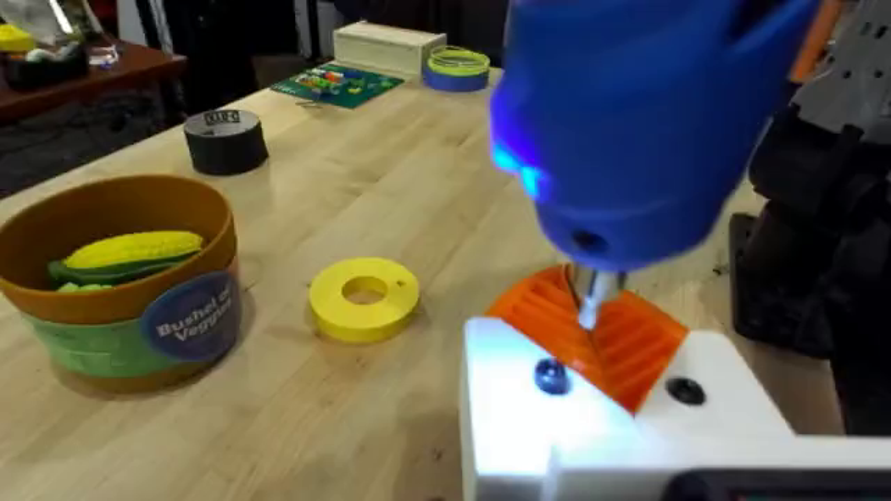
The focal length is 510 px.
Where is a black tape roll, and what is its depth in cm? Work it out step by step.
Position in the image: (224, 132)
Edge pixels: (189, 151), (262, 133)
Size in the image = √((262 − 189)² + (151 − 133)²) = 75 px
Physical size ≈ 8.3 cm
Distance = focal length × physical size / size in the image = 510 × 8.3 / 75 = 56.4 cm
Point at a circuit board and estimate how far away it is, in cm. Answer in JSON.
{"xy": [332, 84], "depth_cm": 83.8}
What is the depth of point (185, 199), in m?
0.388
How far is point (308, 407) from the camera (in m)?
0.338
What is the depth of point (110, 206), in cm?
37.8
